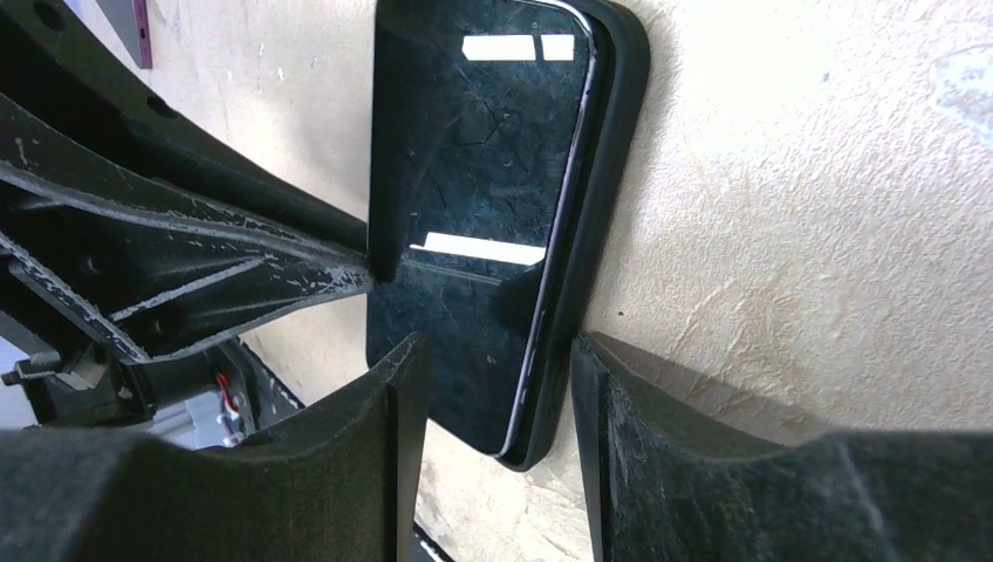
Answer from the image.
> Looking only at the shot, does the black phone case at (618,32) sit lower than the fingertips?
No.
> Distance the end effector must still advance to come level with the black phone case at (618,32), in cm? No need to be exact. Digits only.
3
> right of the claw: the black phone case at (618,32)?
Yes.
